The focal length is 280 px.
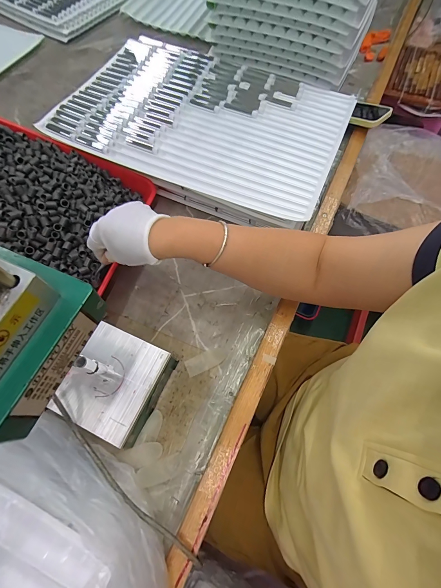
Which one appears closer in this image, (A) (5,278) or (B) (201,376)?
(A) (5,278)

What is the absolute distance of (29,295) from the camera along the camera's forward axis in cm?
15.4

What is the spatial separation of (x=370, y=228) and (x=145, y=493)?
0.805 m

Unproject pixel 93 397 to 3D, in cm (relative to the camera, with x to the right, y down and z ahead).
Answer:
(-15.6, 12.7, 34.9)

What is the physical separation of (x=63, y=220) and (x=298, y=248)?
0.356m

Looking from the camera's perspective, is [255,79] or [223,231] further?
[255,79]

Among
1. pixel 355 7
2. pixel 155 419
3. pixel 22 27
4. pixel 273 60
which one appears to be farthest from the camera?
pixel 22 27

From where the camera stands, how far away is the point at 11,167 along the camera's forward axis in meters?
0.443

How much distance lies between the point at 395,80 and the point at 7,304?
1.391 meters

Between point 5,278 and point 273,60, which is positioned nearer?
point 5,278

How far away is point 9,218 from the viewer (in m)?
0.412

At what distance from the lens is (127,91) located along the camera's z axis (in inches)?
21.07

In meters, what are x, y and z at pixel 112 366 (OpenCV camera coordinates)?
(-0.138, 0.093, 0.363)

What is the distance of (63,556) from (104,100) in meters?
0.664

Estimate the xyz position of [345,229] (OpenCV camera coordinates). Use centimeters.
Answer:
(35.5, -18.2, 80.9)

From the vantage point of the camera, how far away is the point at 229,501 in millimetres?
452

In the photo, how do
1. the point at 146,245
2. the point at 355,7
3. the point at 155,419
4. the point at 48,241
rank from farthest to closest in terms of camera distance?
the point at 355,7
the point at 48,241
the point at 155,419
the point at 146,245

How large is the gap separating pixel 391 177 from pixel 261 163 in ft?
1.820

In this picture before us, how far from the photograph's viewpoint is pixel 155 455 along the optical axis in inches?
14.31

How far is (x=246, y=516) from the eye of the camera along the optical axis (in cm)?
44.1

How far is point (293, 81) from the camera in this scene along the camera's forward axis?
2.142ft

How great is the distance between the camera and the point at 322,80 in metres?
0.632

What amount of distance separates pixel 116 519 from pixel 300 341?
36.7 centimetres
